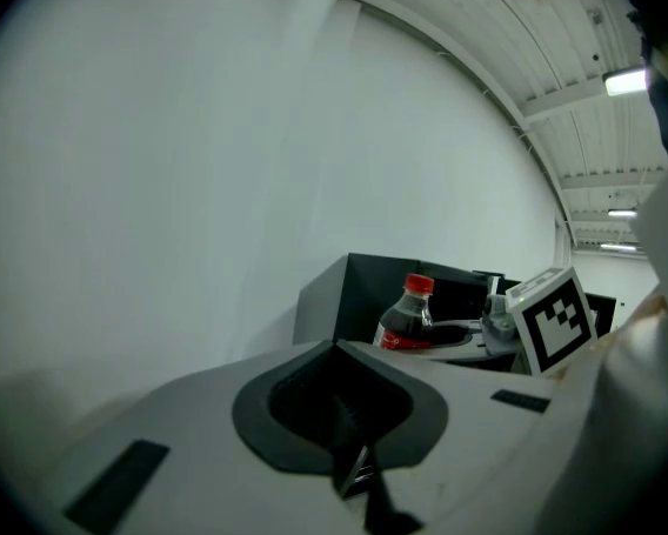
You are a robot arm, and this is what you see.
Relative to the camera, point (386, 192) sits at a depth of sixty-nine centimetres.
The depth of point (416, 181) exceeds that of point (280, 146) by twenty-five centimetres.
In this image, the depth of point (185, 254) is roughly forty-two centimetres.
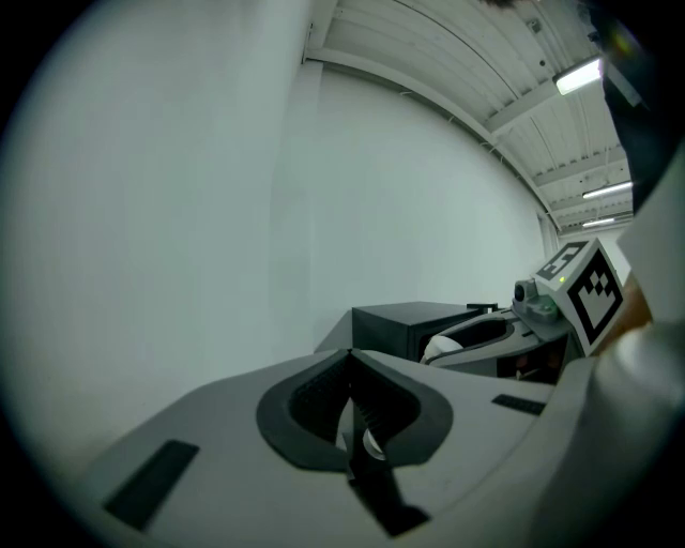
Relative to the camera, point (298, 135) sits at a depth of sixty-three centimetres.
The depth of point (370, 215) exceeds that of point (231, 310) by twenty-seven centimetres.
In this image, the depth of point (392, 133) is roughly eighty-two centimetres.
